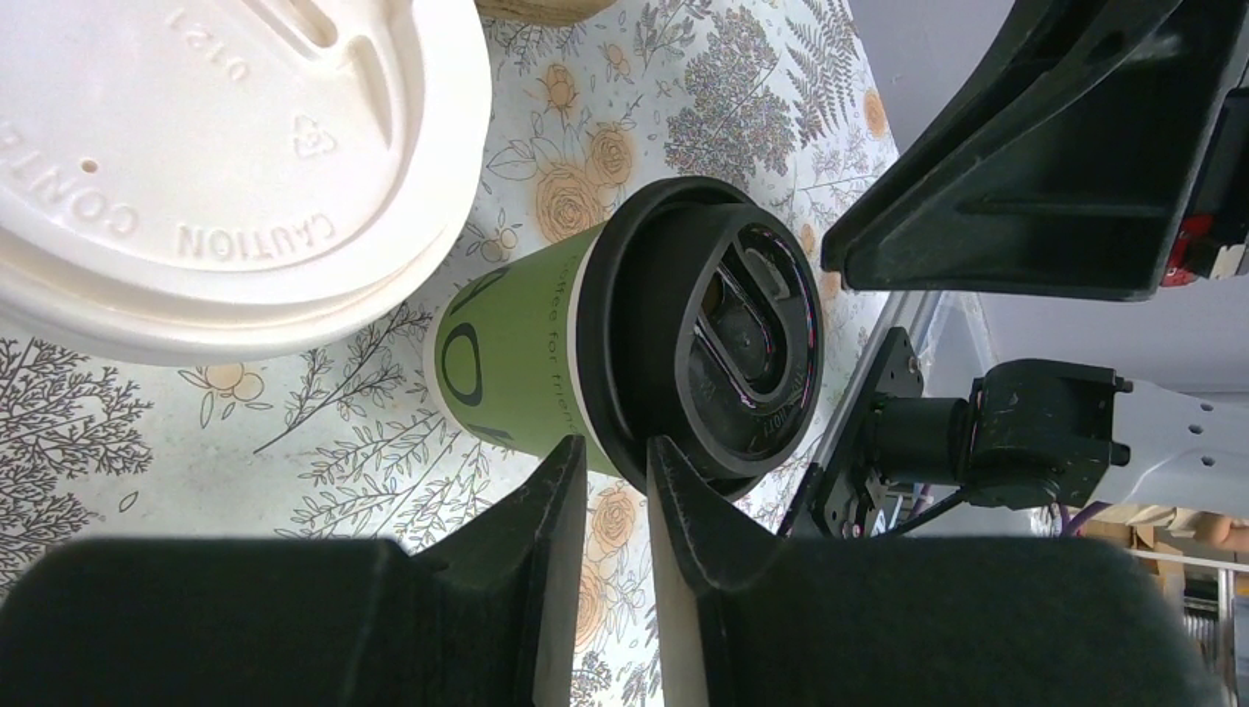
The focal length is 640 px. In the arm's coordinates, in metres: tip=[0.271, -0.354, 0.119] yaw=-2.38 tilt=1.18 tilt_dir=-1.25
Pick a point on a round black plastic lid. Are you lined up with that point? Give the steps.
Round black plastic lid: pixel (719, 349)
Going straight down, the gripper lands at: (613, 439)
Gap right in the image ≈ 0.026 m
Gap up in the image ≈ 0.023 m
Image right, in the arm's axes = (cos(yaw), sin(yaw)) = (cos(-2.38), sin(-2.38)) = (-0.724, -0.690)
Image up, in the arm's axes = (-sin(yaw), cos(yaw)) = (0.690, -0.724)
Move = gap right · image right + gap up · image up = 0.026 · (-0.724, -0.690) + 0.023 · (0.690, -0.724) = (-0.003, -0.035) m
New position = tip + move = (0.271, -0.354) + (-0.003, -0.035) = (0.268, -0.389) m
Distance to move = √((-0.003)² + (-0.035)²) = 0.035 m
Lined up (within 0.02 m)? 0.035 ≥ 0.02, so no
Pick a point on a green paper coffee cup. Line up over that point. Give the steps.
Green paper coffee cup: pixel (507, 352)
Going straight down, the gripper lands at: (613, 439)
Gap right in the image ≈ -0.003 m
Gap up in the image ≈ 0.024 m
Image right, in the arm's axes = (cos(yaw), sin(yaw)) = (cos(-2.38), sin(-2.38)) = (-0.724, -0.690)
Image up, in the arm's axes = (-sin(yaw), cos(yaw)) = (0.690, -0.724)
Move = gap right · image right + gap up · image up = -0.003 · (-0.724, -0.690) + 0.024 · (0.690, -0.724) = (0.019, -0.015) m
New position = tip + move = (0.271, -0.354) + (0.019, -0.015) = (0.290, -0.369) m
Distance to move = √(0.019² + (-0.015)²) = 0.024 m
Lined up before the move (within 0.02 m)? 0.024 ≥ 0.02, so no
